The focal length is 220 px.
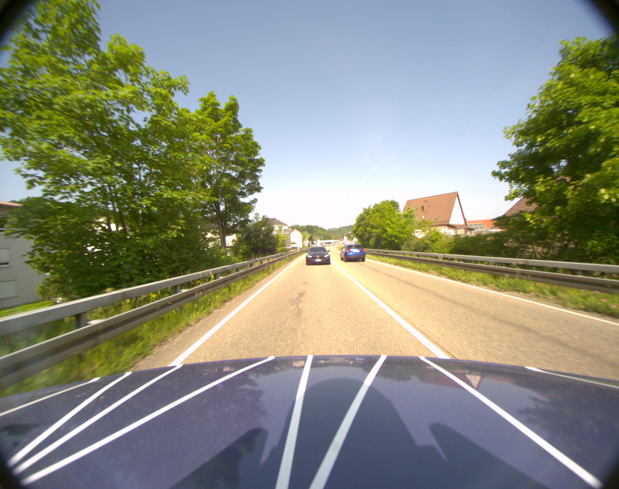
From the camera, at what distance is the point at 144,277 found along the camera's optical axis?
20.3 feet

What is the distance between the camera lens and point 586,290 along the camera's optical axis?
4806mm

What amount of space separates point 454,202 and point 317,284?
41.6m

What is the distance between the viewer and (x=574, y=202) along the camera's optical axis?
6.69 metres

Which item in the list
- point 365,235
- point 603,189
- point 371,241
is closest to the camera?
point 603,189

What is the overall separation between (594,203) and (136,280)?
1215cm

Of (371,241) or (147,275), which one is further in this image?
(371,241)

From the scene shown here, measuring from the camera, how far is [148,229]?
613cm

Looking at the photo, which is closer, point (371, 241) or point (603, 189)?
point (603, 189)

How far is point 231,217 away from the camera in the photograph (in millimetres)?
13830

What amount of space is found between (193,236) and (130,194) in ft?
9.32

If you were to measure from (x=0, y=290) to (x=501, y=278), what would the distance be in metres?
33.2

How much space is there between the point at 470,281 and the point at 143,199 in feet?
35.8

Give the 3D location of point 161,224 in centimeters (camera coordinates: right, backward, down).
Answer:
(-442, -644, -66)

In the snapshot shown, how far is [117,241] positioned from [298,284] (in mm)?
6162

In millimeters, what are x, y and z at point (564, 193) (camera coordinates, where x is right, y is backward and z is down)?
(7628, -6532, -1619)

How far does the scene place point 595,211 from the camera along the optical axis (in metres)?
5.91

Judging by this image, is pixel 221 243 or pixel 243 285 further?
pixel 221 243

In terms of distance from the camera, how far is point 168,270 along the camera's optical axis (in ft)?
22.9

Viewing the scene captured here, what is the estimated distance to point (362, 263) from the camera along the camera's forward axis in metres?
17.9

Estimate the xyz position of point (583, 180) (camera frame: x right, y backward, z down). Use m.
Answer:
(8.16, -6.50, -1.99)

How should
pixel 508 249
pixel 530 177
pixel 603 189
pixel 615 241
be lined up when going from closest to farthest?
pixel 603 189
pixel 615 241
pixel 530 177
pixel 508 249

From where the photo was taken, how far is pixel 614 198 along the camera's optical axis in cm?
509
